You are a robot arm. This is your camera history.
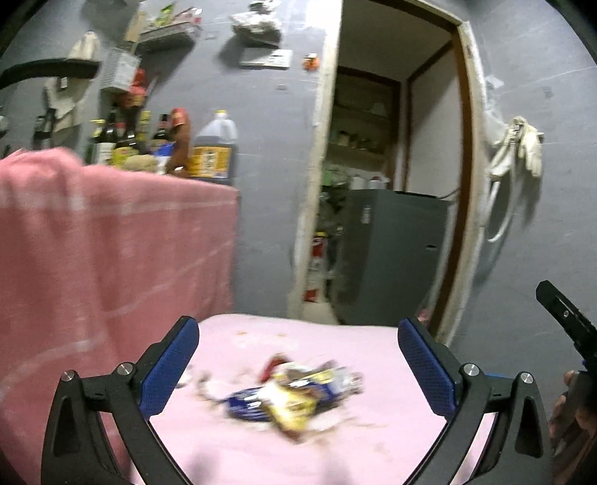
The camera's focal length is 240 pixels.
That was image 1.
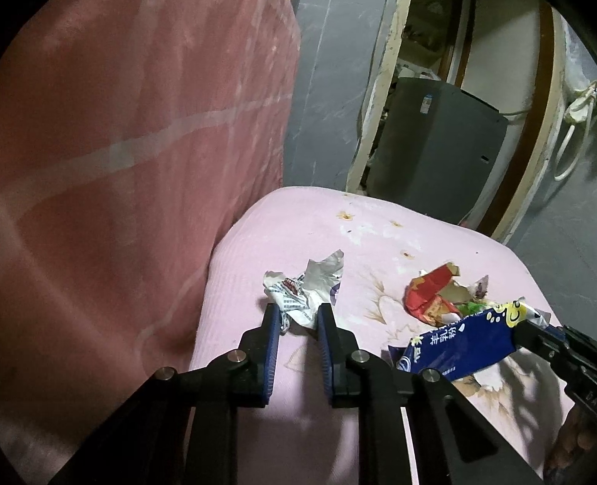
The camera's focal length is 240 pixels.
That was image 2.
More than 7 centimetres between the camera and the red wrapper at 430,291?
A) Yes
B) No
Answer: A) Yes
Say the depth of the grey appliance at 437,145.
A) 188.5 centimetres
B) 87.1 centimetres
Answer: B) 87.1 centimetres
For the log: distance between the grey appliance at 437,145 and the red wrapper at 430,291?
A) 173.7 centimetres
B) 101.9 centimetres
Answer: B) 101.9 centimetres
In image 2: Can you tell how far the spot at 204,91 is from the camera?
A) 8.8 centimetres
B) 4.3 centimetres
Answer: A) 8.8 centimetres
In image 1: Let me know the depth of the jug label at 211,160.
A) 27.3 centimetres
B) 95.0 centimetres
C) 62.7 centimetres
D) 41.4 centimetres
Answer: C) 62.7 centimetres
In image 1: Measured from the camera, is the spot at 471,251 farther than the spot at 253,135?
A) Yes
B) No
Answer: A) Yes
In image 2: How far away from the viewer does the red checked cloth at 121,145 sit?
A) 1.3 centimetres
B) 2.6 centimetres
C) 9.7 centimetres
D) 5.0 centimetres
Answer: D) 5.0 centimetres
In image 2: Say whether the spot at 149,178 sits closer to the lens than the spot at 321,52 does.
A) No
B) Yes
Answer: B) Yes
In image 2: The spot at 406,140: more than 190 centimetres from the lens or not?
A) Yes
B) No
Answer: B) No
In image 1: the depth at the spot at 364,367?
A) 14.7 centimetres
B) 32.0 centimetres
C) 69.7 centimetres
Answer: B) 32.0 centimetres
